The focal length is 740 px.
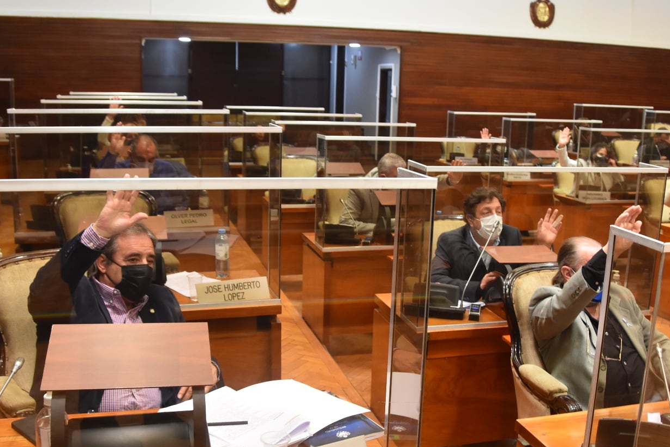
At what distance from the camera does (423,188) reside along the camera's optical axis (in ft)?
5.06

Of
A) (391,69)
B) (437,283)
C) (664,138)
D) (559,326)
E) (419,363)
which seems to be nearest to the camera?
(419,363)

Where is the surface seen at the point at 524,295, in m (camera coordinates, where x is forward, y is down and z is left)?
(2.70, 0.27, -0.70)

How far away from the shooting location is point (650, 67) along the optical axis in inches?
512

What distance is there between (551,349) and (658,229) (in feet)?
5.36

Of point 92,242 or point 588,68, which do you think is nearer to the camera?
point 92,242

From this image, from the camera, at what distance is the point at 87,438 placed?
4.32 feet

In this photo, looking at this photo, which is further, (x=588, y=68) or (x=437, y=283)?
(x=588, y=68)

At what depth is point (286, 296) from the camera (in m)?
2.90

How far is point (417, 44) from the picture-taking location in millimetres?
11698

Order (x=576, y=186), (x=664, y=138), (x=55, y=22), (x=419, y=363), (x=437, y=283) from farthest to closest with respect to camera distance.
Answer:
(x=55, y=22) > (x=664, y=138) > (x=576, y=186) > (x=437, y=283) > (x=419, y=363)

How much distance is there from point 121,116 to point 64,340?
3.70m

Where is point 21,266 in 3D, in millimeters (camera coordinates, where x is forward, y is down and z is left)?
(2077, 121, 867)

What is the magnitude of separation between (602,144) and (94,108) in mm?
5329

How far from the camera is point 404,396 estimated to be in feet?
5.26

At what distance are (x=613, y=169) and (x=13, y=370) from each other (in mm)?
2978

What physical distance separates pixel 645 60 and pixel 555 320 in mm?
11956

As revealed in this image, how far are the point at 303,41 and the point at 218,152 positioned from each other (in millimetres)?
7663

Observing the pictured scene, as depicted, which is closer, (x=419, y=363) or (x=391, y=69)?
(x=419, y=363)

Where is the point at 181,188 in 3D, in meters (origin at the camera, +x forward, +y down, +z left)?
(1.67, -0.08, 0.34)

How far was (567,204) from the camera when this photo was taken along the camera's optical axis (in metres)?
3.88

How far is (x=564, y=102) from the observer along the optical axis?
12671 mm

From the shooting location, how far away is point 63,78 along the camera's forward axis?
10.6 m
